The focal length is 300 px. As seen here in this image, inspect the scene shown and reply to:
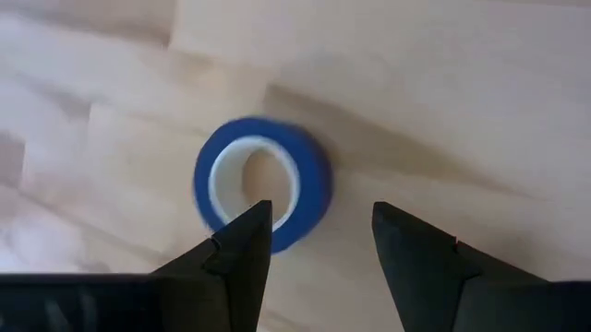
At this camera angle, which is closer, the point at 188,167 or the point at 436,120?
the point at 436,120

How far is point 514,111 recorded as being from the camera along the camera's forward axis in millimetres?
113

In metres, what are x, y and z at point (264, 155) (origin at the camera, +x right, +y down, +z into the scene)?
(-0.016, -0.007, 0.146)

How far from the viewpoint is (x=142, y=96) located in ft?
0.57

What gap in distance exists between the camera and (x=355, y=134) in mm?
133

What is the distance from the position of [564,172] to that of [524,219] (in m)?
0.02

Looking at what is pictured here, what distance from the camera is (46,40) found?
0.20 m

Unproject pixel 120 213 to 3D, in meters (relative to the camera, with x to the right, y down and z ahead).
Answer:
(-0.109, 0.027, 0.182)

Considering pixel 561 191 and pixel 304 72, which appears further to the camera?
pixel 304 72

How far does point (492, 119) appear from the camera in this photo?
0.12 m

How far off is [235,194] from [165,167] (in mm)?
51

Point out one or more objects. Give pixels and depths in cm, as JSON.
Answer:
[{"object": "blue tape roll", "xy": [261, 181], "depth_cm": 14.9}]

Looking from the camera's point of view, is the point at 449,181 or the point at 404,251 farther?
the point at 449,181

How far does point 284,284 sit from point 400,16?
0.13m

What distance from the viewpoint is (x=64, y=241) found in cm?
19.9

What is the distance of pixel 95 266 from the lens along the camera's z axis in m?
0.19

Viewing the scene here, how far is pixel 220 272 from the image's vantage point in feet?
0.20

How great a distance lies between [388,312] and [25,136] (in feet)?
0.86
